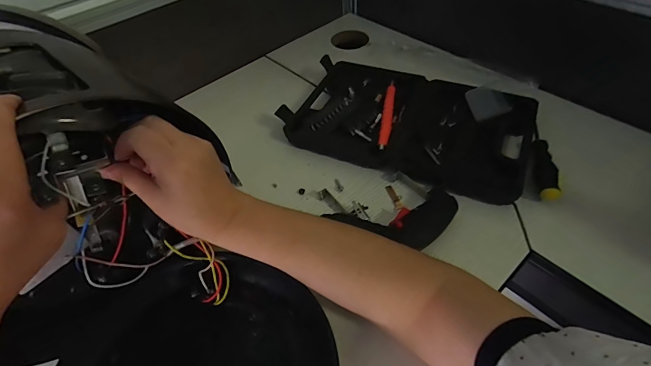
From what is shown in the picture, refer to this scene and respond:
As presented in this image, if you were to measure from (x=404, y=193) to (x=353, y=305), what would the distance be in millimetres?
197

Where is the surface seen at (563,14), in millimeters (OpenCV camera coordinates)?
(305, -216, 462)

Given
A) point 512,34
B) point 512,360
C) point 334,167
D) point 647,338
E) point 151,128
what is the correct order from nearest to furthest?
1. point 512,360
2. point 151,128
3. point 647,338
4. point 334,167
5. point 512,34

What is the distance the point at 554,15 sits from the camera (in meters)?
0.486

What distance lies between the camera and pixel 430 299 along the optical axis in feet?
0.997

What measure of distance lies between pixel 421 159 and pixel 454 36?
38.4 cm

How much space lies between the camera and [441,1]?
69.6cm

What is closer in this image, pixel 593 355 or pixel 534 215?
pixel 593 355

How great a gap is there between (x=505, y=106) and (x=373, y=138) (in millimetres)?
207

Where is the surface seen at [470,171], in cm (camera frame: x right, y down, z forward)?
(19.6, -1.6, 48.6)

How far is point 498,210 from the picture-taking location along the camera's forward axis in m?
0.462

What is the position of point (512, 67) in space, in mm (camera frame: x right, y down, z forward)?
(343, -213, 661)

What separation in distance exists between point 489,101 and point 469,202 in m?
0.180

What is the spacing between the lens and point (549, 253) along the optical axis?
0.447 metres

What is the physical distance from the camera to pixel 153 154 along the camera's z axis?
10.48 inches

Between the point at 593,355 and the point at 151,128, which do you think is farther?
the point at 151,128

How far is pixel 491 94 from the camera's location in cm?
55.4

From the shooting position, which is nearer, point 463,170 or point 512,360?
point 512,360

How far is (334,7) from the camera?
82.1 centimetres

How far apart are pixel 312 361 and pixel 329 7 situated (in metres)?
0.731

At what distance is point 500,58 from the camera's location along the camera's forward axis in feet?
2.205

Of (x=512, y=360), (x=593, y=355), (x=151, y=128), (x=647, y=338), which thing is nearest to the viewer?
(x=593, y=355)

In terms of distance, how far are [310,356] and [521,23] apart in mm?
575
